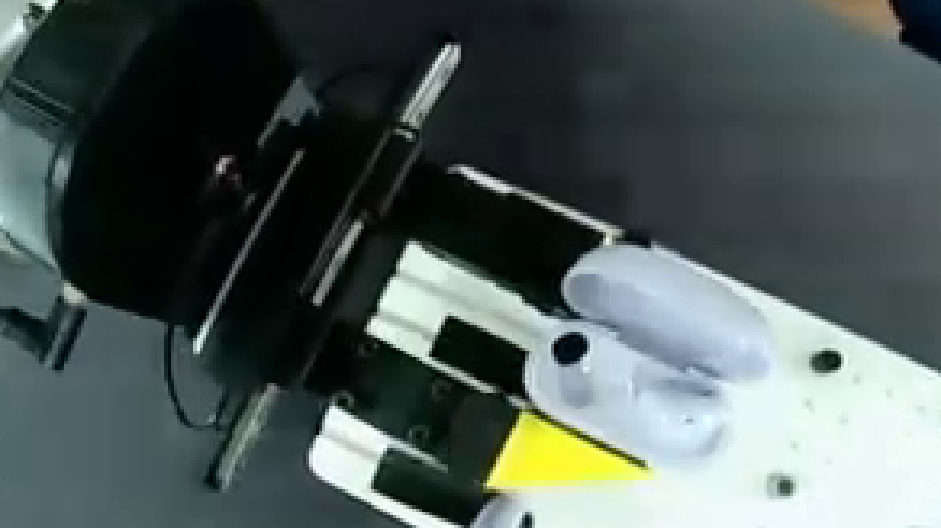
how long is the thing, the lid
It measures roughly 47 mm.
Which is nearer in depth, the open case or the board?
The open case is in front.
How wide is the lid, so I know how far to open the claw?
roughly 21 mm
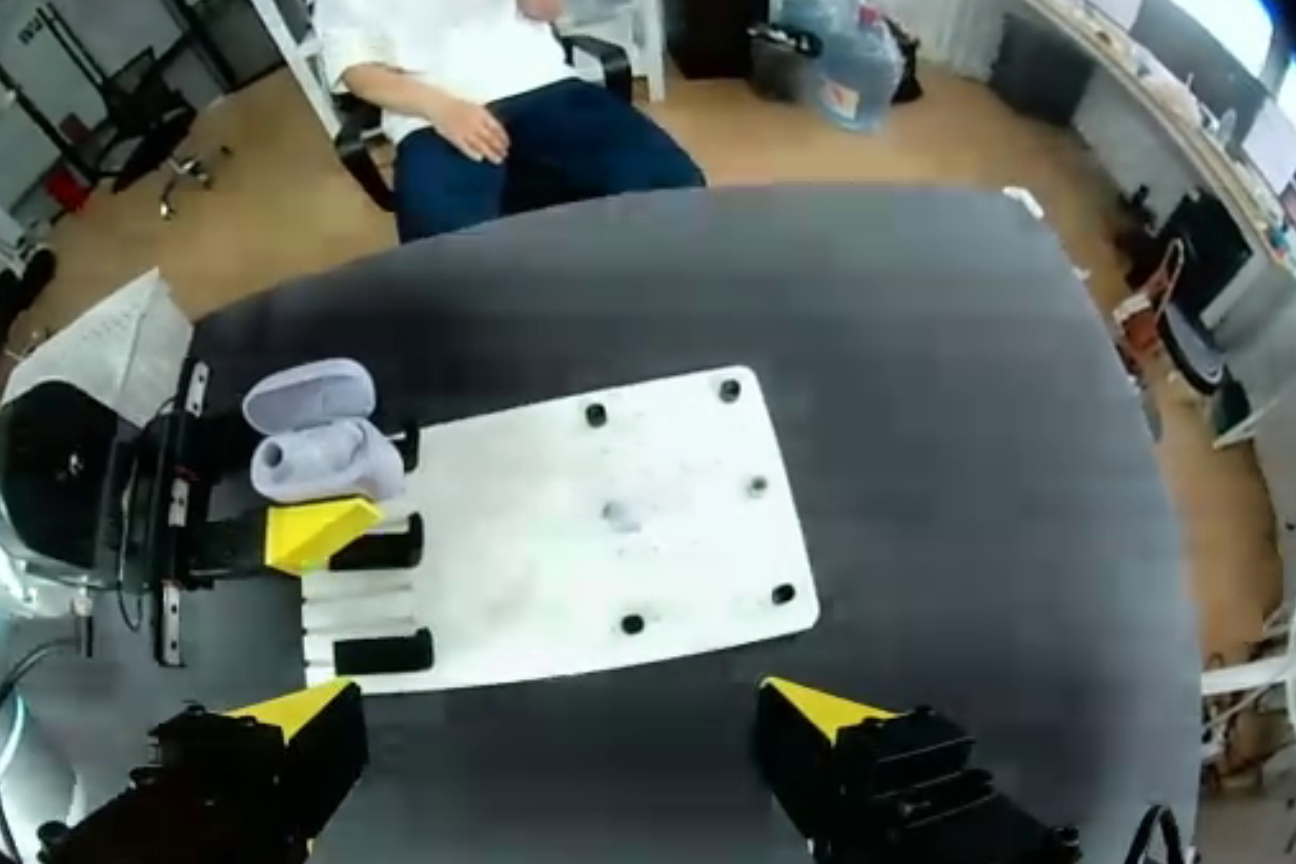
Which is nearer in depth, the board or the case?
The case is in front.
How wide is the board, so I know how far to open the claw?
roughly 218 mm
